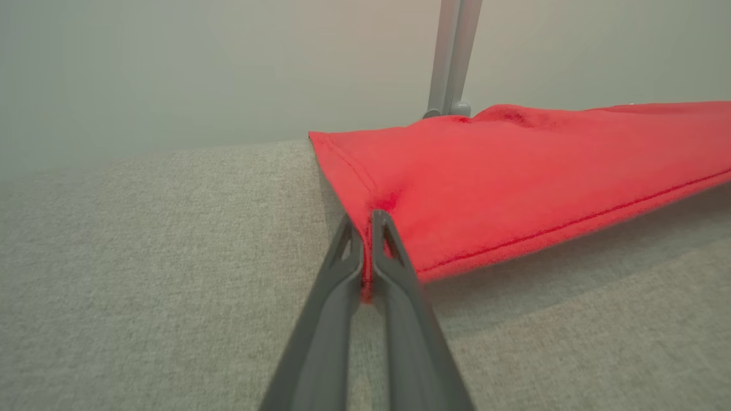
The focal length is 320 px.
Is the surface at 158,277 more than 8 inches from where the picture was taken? no
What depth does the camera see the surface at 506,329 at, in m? 0.128 meters
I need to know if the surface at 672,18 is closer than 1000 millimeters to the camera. yes
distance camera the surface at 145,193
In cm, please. 19.0 centimeters
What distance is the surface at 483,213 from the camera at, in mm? 153 millimeters
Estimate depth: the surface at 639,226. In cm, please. 17.0 centimeters
